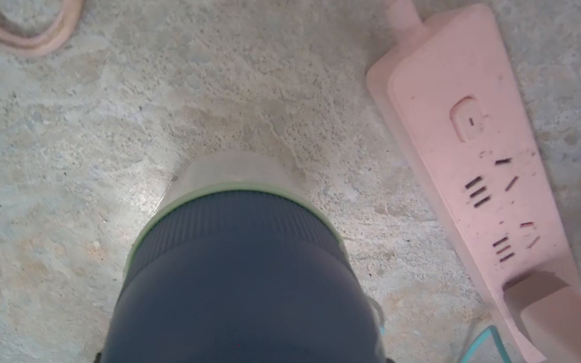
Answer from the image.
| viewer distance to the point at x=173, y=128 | 5.6 inches |
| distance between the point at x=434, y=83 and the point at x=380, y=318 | 6.2 inches |
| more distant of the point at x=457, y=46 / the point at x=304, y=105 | The point at x=304, y=105 |
